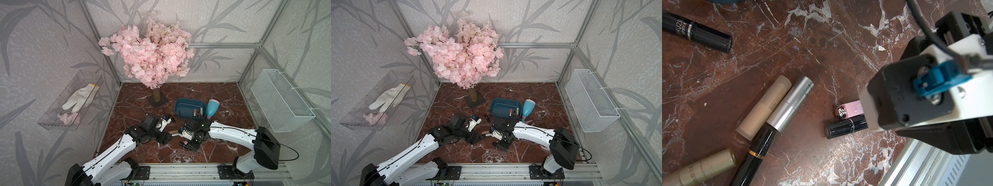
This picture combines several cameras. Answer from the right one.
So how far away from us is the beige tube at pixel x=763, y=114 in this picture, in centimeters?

19 centimeters.

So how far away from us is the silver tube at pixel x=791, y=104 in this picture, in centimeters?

20 centimeters.

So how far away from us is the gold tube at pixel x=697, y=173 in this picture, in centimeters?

16 centimeters.

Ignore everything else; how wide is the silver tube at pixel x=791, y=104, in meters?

0.02 meters.

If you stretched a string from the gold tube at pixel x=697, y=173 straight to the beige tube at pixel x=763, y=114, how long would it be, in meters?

0.08 meters.

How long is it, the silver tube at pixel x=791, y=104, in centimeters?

7 centimeters.

